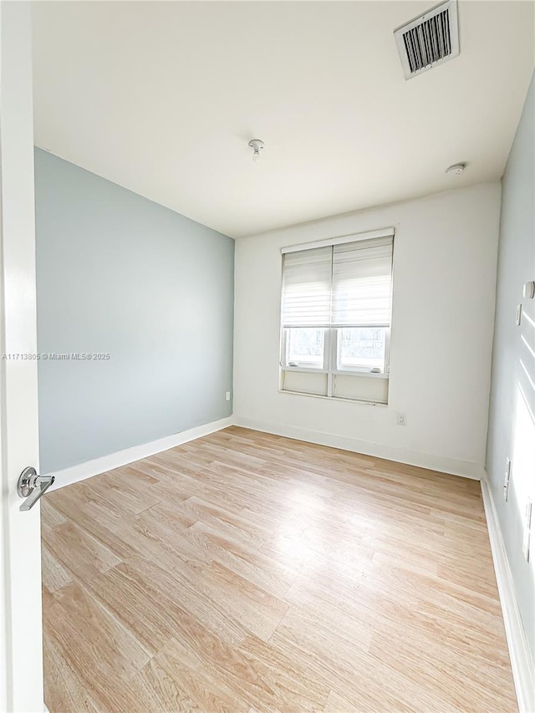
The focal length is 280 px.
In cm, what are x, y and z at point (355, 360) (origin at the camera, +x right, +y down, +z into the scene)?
(103, 5, 329)

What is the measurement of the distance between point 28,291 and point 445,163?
112 inches

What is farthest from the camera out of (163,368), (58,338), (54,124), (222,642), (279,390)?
(279,390)

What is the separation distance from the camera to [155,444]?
10.1 feet

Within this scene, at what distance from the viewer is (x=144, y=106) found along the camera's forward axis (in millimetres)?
1727

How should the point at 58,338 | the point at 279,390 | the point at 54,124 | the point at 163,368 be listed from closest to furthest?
the point at 54,124
the point at 58,338
the point at 163,368
the point at 279,390

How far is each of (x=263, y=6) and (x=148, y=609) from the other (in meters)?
2.69

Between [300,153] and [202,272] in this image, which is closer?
[300,153]

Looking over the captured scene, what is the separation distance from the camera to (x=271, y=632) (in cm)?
120

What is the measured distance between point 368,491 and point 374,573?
882 mm

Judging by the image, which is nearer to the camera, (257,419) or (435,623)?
(435,623)

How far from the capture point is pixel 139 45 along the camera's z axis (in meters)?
1.37

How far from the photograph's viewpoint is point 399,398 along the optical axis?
9.71 feet

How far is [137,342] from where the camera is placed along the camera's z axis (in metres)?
2.90

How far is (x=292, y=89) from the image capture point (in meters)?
1.57

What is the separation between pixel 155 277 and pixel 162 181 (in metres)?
0.91

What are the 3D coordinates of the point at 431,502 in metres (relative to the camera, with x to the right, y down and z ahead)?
(1.28, 1.14, 2.20)

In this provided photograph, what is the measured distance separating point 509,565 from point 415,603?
21.4 inches

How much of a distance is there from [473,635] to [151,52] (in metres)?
3.06

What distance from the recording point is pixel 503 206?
7.59 feet

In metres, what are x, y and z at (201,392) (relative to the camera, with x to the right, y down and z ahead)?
(-0.85, 0.46, 3.66)

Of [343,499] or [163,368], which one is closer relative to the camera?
[343,499]

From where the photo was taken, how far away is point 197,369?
3584 millimetres
